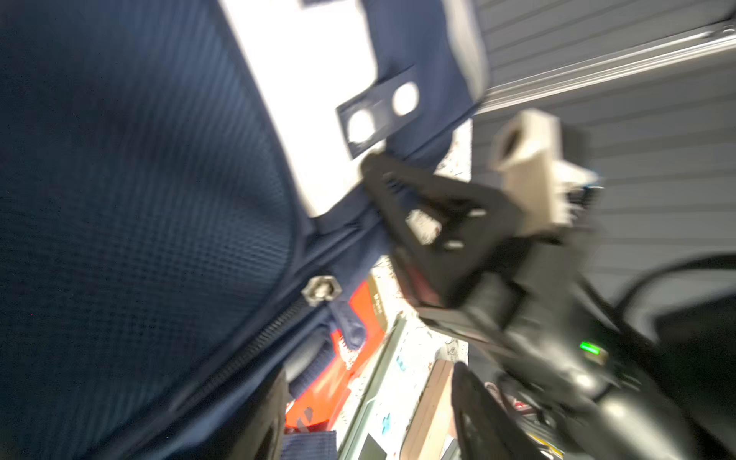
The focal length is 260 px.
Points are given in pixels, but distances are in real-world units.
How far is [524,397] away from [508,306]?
5.7 cm

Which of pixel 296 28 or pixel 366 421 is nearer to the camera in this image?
pixel 296 28

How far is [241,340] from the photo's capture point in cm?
9.5

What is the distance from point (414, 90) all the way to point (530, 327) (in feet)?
0.426

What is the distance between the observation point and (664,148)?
1.595 ft

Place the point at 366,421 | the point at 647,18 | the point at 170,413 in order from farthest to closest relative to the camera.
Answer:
the point at 647,18 → the point at 366,421 → the point at 170,413

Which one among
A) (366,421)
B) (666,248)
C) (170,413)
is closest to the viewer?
(170,413)

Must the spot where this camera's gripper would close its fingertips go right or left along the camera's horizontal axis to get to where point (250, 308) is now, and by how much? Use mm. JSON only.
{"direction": "left", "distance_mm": 43}

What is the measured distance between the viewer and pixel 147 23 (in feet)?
0.206

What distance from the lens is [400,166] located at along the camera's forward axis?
0.452 feet

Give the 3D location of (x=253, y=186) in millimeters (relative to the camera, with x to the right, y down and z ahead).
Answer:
(-42, -15, 94)

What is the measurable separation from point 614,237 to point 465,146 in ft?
1.126

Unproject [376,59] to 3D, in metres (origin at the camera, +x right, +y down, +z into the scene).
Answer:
(0.004, -0.084, 0.135)

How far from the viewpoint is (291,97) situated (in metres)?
0.101

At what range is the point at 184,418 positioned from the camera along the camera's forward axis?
0.083 metres

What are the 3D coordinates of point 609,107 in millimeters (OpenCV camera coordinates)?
(505, -239, 537)

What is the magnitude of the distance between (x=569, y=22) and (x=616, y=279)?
0.461 m

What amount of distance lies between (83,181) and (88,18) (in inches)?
1.32

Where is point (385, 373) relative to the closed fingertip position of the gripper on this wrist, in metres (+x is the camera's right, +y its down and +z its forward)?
(0.021, 0.103, 0.201)

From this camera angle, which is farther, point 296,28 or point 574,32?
point 574,32

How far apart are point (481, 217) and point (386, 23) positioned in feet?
0.352

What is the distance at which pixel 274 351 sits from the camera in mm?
104

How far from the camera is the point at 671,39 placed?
0.470m

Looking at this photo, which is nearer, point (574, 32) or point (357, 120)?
point (357, 120)

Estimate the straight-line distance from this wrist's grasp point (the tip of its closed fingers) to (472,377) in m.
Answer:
0.037

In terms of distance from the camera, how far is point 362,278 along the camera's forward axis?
5.54 inches

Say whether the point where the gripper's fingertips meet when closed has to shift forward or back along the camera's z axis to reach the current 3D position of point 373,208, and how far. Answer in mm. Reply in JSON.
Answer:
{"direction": "forward", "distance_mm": 47}
